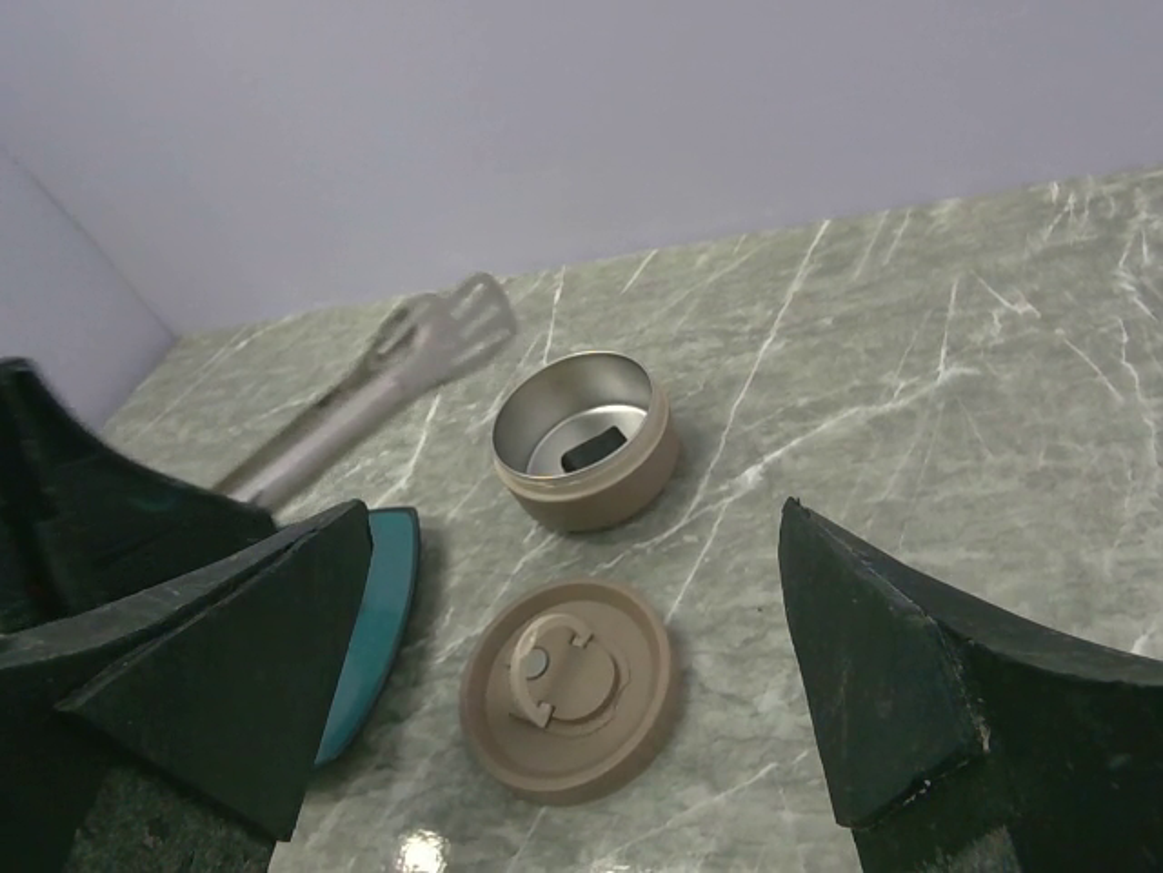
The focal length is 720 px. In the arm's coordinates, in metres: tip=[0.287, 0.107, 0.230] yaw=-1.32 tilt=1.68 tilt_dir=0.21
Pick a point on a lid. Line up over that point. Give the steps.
Lid: pixel (567, 688)
Where the gripper would land: (778, 845)
Gap right in the image ≈ -0.089 m
Gap up in the image ≈ 0.074 m
Image right, in the arm's axes = (cos(yaw), sin(yaw)) = (cos(-1.32), sin(-1.32)) = (0.248, -0.969)
Image up, in the arm's axes = (-sin(yaw), cos(yaw)) = (0.969, 0.248)
Move = gap right × image right + gap up × image up = -0.089 × (0.248, -0.969) + 0.074 × (0.969, 0.248) = (0.050, 0.105) m
Goal = tip + move = (0.287, 0.107) + (0.050, 0.105) = (0.337, 0.212) m
Distance to move = √(0.050² + 0.105²) = 0.116 m
Already lined up (within 0.02 m)? 0.116 ≥ 0.02, so no
